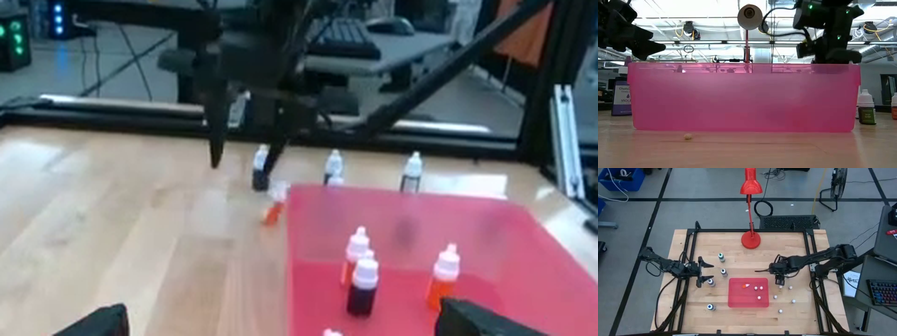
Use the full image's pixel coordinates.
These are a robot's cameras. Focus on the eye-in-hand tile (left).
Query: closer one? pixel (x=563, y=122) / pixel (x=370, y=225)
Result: pixel (x=370, y=225)
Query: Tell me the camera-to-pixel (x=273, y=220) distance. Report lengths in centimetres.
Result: 54.7
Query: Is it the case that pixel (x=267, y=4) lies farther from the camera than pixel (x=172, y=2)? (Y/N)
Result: N
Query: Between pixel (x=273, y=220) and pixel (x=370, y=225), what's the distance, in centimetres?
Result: 11.5
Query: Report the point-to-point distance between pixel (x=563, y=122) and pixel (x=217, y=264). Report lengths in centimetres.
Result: 52.7
